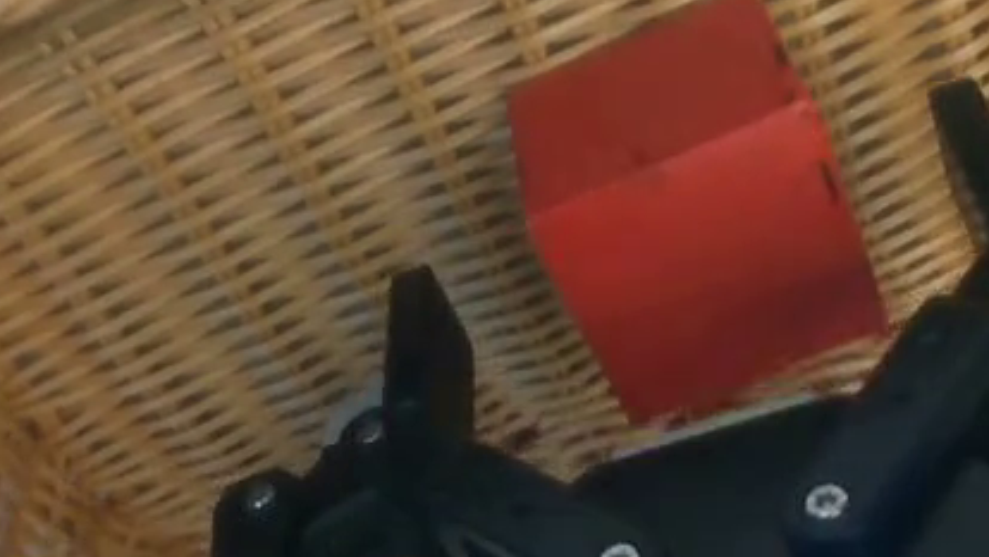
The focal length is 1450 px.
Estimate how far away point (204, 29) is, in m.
0.267
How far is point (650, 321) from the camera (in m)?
0.242
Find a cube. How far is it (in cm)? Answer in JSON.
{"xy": [693, 199], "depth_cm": 22.7}
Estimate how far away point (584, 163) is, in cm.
23.5
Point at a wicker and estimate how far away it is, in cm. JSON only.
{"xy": [103, 242], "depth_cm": 29.1}
